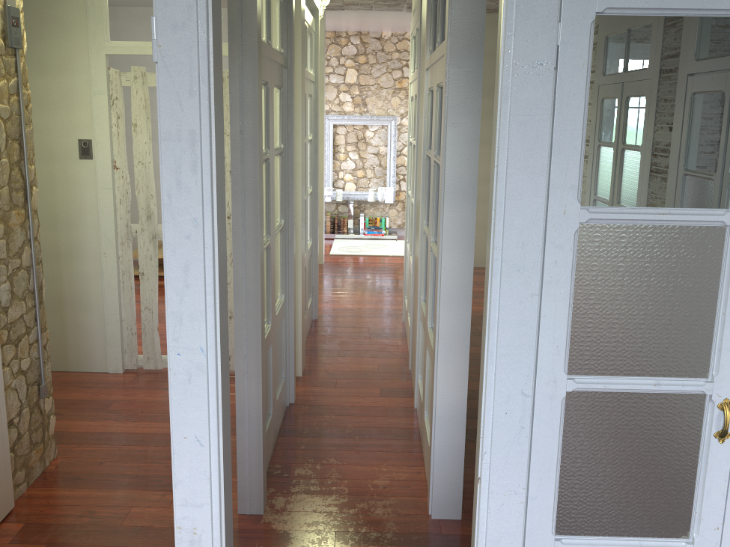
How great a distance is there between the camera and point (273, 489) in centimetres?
333

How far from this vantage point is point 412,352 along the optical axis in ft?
15.5

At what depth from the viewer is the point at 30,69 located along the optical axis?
425 cm

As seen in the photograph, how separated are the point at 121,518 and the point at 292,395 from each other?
141 cm

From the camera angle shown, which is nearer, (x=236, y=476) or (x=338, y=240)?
(x=236, y=476)

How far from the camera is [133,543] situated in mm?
2903

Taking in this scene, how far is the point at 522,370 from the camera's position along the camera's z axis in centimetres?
166

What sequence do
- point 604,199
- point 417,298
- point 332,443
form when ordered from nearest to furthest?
point 604,199
point 332,443
point 417,298

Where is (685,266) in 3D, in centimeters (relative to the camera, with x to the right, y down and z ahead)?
(78, -2, 162)

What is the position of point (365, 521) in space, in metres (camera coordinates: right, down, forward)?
(0.00, 1.13, 3.09)

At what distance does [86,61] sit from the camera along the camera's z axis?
4226mm

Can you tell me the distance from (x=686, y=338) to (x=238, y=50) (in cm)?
194

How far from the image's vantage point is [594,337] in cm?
167

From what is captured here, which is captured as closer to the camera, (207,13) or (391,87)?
(207,13)

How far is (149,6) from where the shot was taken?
7437mm

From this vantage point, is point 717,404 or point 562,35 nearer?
point 562,35

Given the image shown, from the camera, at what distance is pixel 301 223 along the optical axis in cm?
446

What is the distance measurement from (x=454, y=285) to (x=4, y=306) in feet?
6.67

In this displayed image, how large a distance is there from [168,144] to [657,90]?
1.15 metres

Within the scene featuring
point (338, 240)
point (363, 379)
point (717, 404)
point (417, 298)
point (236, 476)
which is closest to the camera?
point (717, 404)

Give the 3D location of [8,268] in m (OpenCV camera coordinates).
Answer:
(-1.64, -0.02, 3.04)

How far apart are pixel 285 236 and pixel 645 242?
263cm

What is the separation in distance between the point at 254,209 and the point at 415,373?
1.84 meters
